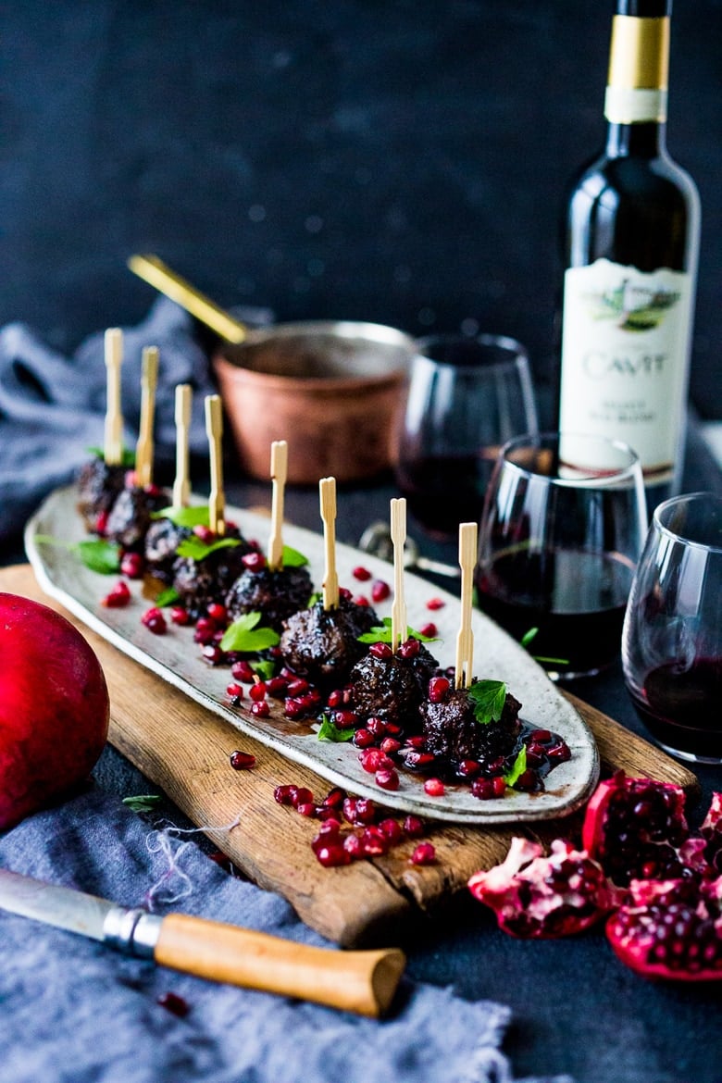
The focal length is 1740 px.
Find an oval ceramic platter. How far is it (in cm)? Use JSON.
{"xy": [293, 733], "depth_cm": 73.3}
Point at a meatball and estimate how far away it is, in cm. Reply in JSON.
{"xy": [326, 641], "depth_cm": 75.8}
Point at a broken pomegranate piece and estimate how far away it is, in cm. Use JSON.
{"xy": [544, 890], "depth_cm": 64.7}
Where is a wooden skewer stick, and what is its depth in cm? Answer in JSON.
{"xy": [466, 603], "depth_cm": 70.8}
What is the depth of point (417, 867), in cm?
66.4
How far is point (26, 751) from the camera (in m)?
0.69
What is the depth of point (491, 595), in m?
0.81
